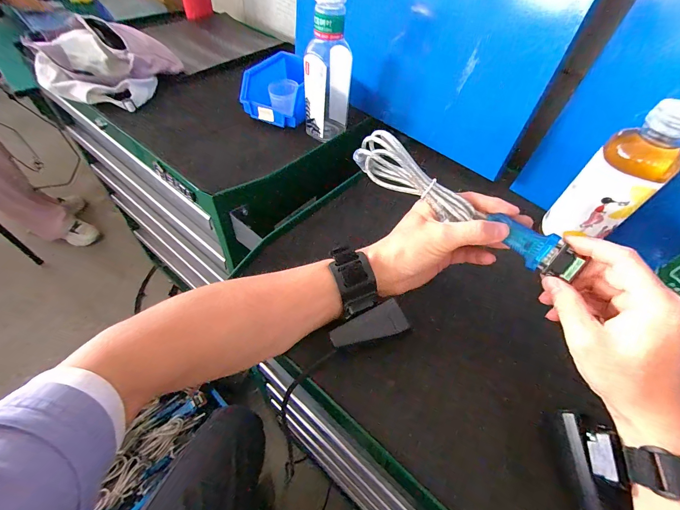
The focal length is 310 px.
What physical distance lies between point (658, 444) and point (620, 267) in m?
0.118

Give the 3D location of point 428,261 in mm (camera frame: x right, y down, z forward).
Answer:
(80, 6, 279)

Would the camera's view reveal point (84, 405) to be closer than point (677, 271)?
Yes

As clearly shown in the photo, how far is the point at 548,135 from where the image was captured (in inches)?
16.80

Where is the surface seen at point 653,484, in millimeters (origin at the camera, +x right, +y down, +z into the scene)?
(204, 149, 204)

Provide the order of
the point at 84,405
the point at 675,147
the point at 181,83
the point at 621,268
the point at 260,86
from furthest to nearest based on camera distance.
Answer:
the point at 181,83 > the point at 260,86 > the point at 675,147 > the point at 621,268 > the point at 84,405

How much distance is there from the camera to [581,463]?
0.763 feet

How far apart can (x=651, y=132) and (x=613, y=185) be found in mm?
55

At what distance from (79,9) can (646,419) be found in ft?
6.618

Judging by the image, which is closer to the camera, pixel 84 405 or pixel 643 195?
pixel 84 405

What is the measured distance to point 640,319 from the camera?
0.716 ft

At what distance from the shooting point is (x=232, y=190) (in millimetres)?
415

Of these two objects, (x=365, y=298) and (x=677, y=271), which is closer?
(x=365, y=298)

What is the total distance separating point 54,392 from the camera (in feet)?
0.645

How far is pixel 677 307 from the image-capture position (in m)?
0.207

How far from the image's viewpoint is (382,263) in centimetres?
28.3

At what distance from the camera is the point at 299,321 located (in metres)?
0.274

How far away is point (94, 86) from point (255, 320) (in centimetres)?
51.4

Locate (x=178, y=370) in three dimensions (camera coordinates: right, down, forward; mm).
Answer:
(-130, 93, 250)

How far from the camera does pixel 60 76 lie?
1.678 feet

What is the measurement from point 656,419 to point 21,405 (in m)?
0.404

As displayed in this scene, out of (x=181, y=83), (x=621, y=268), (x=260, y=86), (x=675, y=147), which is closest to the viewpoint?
(x=621, y=268)

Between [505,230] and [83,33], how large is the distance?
78.8 centimetres
